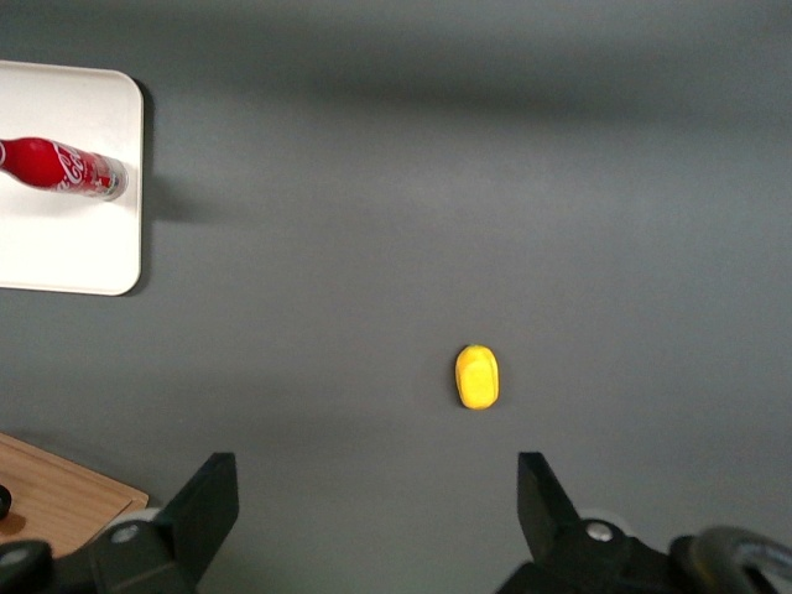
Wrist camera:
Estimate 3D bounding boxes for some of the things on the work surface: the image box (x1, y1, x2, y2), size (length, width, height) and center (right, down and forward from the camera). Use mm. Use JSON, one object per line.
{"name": "yellow object", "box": [455, 344, 499, 410], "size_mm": [74, 49, 42], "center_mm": [98, 94, 591]}

